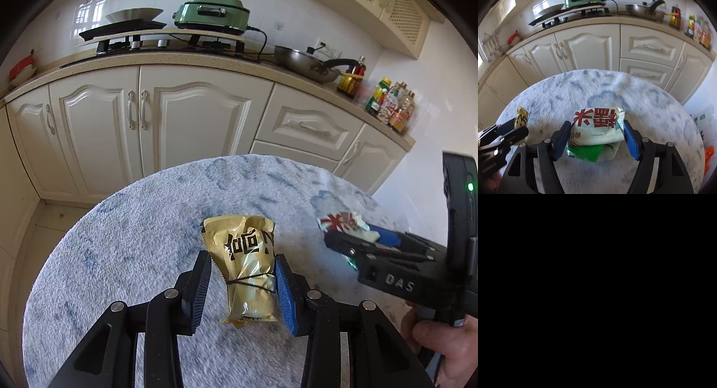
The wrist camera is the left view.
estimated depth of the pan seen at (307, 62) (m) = 0.519
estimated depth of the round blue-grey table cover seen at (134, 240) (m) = 0.121
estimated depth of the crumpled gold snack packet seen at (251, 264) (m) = 0.104
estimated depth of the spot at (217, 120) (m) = 0.499
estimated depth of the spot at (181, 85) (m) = 0.407
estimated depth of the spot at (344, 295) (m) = 0.129
